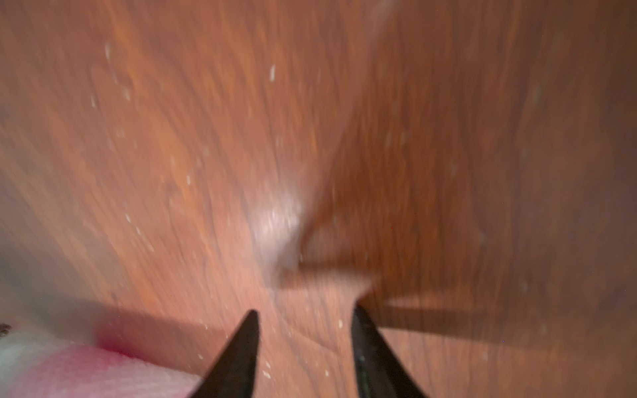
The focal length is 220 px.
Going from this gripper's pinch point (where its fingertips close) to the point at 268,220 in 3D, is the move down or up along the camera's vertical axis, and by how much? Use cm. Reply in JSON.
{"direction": "up", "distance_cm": 4.2}

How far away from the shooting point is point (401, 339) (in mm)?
90

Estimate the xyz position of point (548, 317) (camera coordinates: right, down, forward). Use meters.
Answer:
(0.074, 0.035, 0.068)

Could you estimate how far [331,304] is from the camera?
0.308 feet

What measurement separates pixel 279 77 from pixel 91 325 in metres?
0.261

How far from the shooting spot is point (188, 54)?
7.0 cm

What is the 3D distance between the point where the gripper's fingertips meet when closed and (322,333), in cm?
1.4

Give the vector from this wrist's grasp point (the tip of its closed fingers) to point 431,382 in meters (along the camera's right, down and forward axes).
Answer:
(0.053, 0.025, 0.001)

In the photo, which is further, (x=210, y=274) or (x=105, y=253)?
(x=105, y=253)

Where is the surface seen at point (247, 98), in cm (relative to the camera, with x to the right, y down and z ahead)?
(-1.9, -2.8, 7.0)

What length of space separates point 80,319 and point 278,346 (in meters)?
0.200

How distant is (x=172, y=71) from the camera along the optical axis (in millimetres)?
74

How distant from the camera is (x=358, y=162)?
66 millimetres

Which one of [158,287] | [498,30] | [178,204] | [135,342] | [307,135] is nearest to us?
[498,30]

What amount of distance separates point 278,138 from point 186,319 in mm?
133

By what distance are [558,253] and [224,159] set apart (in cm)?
10.4

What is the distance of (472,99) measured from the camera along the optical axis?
0.172 feet

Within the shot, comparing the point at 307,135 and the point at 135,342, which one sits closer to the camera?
the point at 307,135

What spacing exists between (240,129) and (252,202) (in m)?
0.025

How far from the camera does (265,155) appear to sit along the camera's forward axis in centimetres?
7.6

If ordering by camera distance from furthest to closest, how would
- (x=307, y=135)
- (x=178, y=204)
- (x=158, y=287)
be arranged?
(x=158, y=287) → (x=178, y=204) → (x=307, y=135)

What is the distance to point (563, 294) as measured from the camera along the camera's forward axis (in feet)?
0.210

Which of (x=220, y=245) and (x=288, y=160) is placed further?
(x=220, y=245)

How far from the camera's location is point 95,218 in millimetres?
126

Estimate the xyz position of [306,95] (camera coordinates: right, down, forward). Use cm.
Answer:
(0.0, -2.7, 6.4)

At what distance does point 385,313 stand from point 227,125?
0.288ft

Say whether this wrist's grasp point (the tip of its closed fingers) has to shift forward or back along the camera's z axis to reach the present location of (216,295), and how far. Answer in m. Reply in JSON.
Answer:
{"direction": "forward", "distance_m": 0.025}
